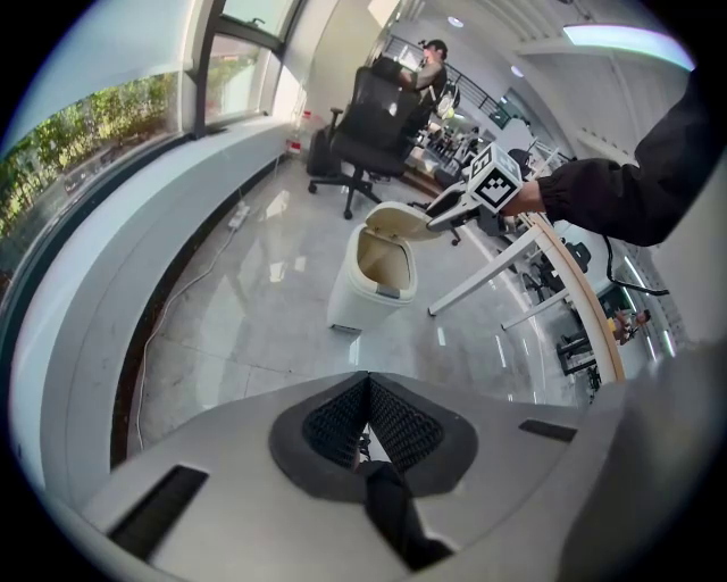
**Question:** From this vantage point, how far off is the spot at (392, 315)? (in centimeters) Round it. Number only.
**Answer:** 88

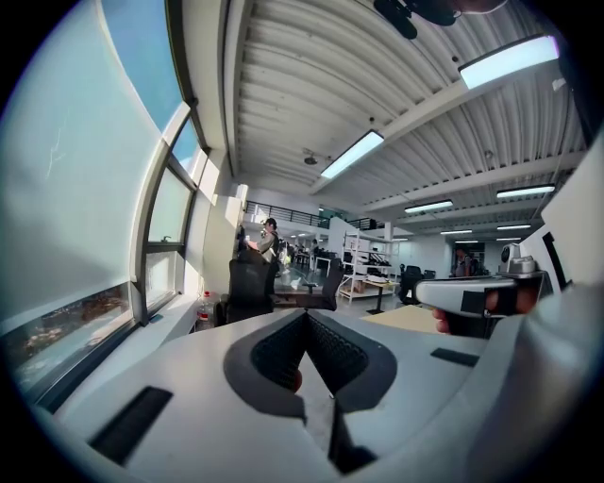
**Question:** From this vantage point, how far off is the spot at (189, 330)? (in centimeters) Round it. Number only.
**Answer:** 118

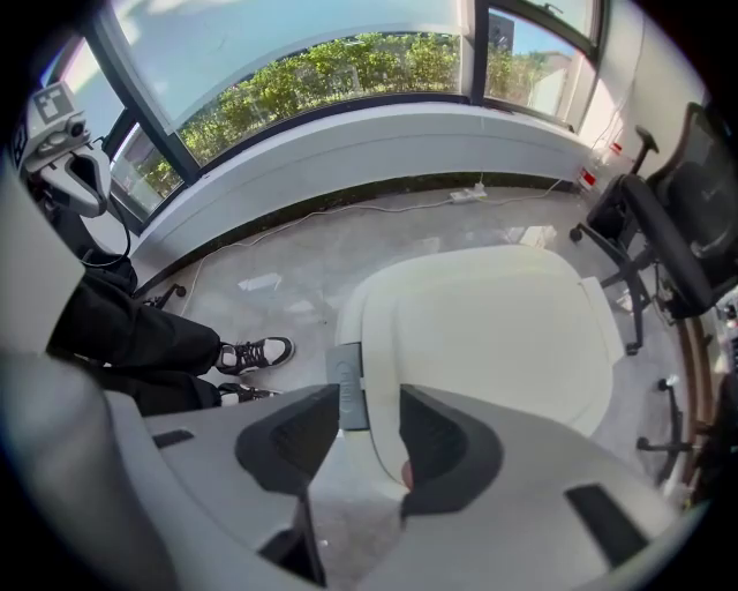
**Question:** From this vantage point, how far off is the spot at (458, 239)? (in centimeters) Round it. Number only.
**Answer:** 63

